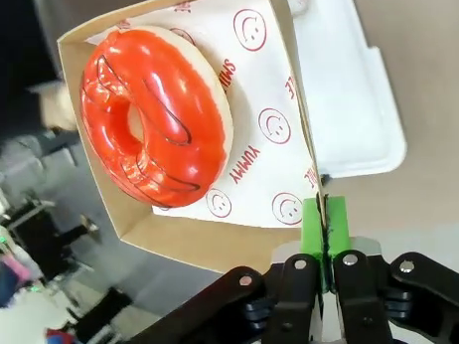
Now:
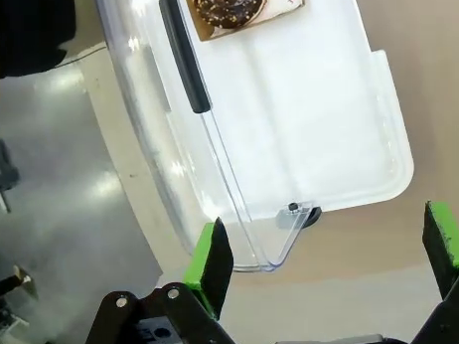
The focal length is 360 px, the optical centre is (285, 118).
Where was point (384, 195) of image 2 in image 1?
[380, 168]
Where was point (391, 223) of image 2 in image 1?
[391, 192]
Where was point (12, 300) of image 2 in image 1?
[77, 248]
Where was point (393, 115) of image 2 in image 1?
[388, 102]
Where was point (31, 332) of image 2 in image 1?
[95, 278]
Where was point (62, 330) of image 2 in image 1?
[124, 275]
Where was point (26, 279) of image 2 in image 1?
[92, 228]
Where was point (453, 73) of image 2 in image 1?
[446, 64]
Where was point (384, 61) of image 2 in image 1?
[379, 56]
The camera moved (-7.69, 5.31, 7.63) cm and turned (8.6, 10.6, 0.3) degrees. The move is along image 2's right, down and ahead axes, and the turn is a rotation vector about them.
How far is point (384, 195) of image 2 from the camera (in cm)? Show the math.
In image 1: (380, 168)
Lens distortion: small
Without the rotation = (380, 168) rotated by (-8.6, -10.6, -0.3) degrees = (314, 222)
Disparity in x = 314 − 384 = -70 px
Pixels from centre = 314 − 285 = 29 px
Depth = (focal length × move right − pixels from centre × move ahead) / disparity = (360 × (-7.69) − 29 × 7.63) / (-70) = (-2768.4 − 221.27) / (-70) = -2989.67 / (-70) = 42.7 cm
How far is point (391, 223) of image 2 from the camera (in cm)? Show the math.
In image 1: (391, 192)
Lens distortion: too large to triangulate
Depth by eye ≈ 45.7 cm
